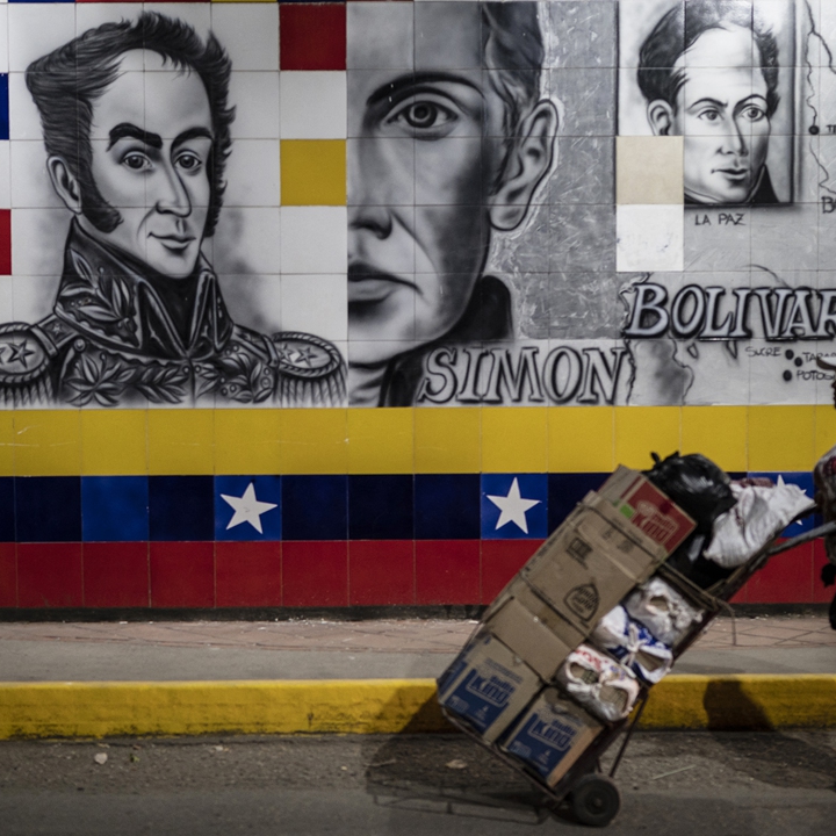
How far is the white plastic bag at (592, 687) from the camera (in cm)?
387.7
